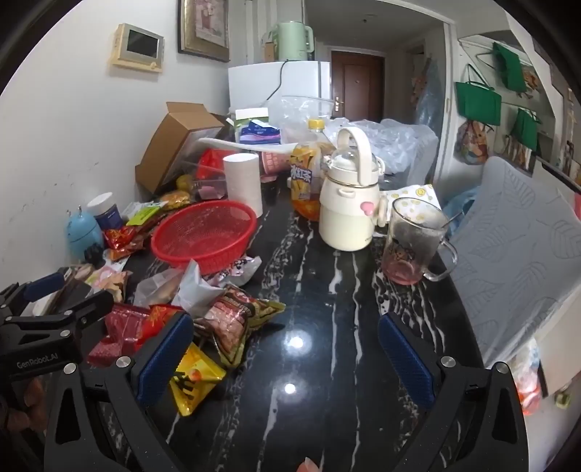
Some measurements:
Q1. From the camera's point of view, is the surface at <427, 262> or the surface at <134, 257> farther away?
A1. surface at <134, 257>

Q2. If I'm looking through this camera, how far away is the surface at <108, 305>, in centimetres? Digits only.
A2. 12.7

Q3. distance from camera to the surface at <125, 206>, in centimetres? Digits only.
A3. 52.2

